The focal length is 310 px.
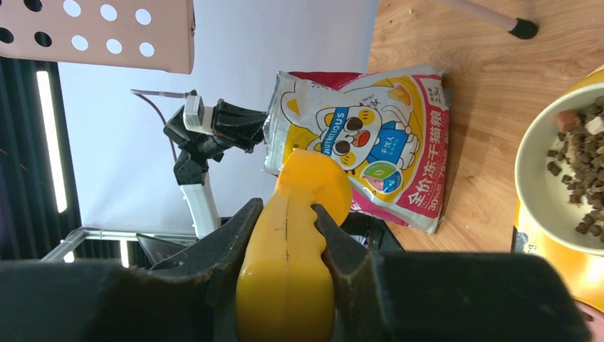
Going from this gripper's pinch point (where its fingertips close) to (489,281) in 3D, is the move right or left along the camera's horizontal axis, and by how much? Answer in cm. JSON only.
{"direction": "right", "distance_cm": 2.6}

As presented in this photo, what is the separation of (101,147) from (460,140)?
102.6cm

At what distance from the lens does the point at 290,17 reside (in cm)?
92.3

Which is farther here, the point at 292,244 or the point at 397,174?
the point at 397,174

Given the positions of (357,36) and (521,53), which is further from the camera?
(357,36)

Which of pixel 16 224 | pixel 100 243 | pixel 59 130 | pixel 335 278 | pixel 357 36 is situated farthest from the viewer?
pixel 59 130

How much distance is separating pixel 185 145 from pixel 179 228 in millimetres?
568

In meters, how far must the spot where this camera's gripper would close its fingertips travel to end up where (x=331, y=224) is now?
0.044

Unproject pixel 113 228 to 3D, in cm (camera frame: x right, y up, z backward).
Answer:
(-65.9, -21.0, -108.0)

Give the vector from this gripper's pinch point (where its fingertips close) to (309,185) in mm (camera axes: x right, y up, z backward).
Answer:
(12, 9, -22)

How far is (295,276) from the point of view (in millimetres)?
72

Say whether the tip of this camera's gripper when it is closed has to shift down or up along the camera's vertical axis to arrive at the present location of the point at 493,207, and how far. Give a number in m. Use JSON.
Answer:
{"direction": "down", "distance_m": 0.032}

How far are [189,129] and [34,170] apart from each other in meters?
2.604

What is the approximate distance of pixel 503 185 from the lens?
0.380 metres

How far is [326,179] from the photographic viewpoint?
18.0 cm

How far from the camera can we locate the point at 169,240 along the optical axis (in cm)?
107.4

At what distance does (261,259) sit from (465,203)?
0.451 m

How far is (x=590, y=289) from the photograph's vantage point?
235 millimetres

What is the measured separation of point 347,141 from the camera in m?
0.434

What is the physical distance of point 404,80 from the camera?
0.470 meters

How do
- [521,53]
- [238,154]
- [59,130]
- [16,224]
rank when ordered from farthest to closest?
[59,130], [16,224], [238,154], [521,53]

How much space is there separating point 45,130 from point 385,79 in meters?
2.988

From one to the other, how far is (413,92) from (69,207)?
3237mm

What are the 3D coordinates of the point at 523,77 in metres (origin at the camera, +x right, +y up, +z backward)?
(0.269, 0.110, -0.361)

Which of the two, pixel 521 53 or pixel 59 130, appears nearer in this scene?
pixel 521 53

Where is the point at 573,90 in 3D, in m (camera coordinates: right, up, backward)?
(0.221, 0.063, -0.243)

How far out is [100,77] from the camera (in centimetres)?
91.5
